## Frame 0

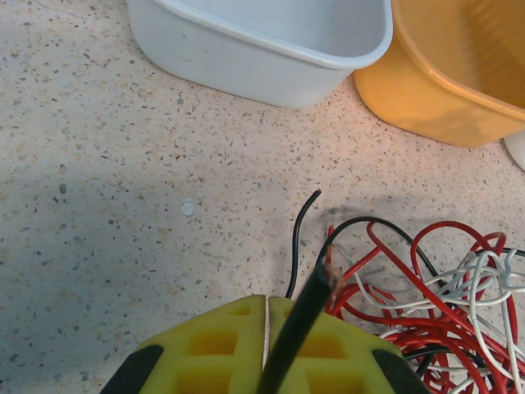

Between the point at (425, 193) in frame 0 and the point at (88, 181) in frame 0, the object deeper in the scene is the point at (425, 193) in frame 0.
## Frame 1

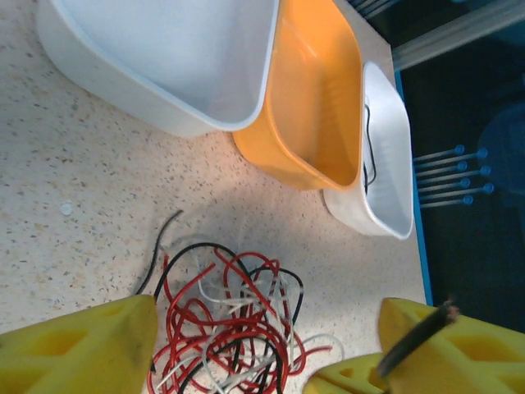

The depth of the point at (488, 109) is 0.65 metres.
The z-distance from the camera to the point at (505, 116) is 0.63 metres.
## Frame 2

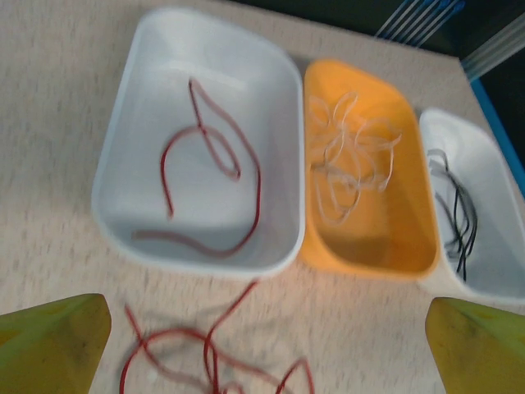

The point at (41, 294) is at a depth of 0.23 metres.
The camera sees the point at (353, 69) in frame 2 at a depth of 0.38 metres.
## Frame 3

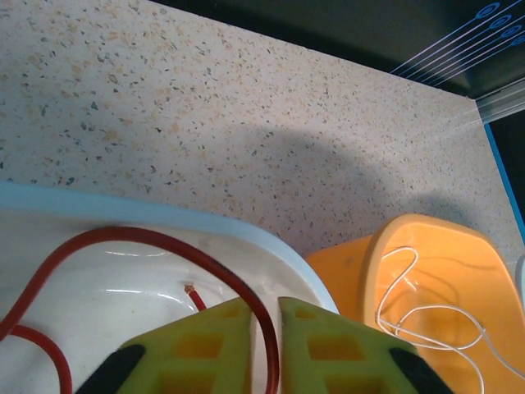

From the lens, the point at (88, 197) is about 0.07 metres away.
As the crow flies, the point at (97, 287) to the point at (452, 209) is 0.34 metres.
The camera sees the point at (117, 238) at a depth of 0.07 metres.
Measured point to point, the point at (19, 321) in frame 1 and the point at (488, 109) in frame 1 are 0.80 metres apart.
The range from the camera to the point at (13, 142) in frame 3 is 0.12 metres.
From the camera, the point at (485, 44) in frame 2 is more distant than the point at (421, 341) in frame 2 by 0.28 metres.
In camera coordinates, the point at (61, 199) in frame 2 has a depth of 0.26 metres.
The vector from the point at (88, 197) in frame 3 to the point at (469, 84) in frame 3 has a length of 0.52 metres.
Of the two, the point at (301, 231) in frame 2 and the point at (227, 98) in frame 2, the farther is the point at (227, 98) in frame 2.
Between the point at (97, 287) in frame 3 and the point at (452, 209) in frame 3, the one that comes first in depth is the point at (97, 287) in frame 3.
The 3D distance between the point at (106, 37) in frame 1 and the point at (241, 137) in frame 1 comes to 0.13 metres.
